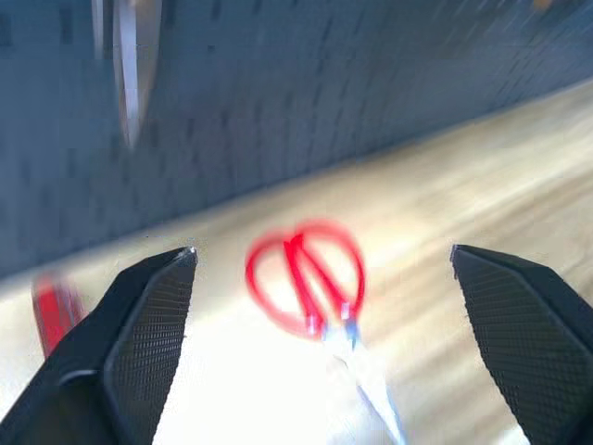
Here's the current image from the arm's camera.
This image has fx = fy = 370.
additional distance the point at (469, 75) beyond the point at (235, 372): 122 millimetres
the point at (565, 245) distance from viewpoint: 286 millimetres
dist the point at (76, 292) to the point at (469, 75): 374 millimetres
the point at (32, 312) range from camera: 235 millimetres
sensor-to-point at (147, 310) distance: 70 millimetres
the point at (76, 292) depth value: 244 millimetres
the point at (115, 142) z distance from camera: 222 millimetres
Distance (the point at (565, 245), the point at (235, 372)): 269 millimetres
